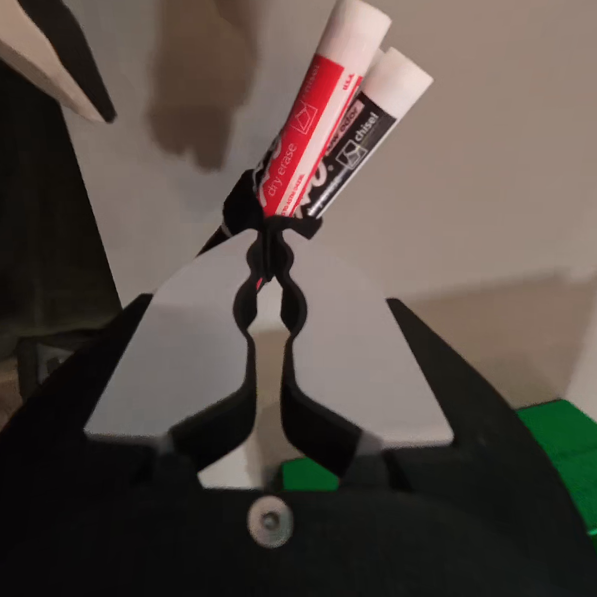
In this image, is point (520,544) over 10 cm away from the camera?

no

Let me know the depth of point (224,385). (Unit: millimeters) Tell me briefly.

Point (224,385) is at a depth of 75 mm.

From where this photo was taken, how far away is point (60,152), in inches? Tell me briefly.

Point (60,152) sits 8.1 in from the camera.

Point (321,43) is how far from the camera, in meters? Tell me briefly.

The range from the camera to point (321,43) is 0.115 m.

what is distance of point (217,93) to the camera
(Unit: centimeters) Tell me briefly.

The camera is separated from point (217,93) by 17.8 cm.

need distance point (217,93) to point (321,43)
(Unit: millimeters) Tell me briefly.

The 3D distance between point (217,93) and point (321,43) comes to 82 mm.

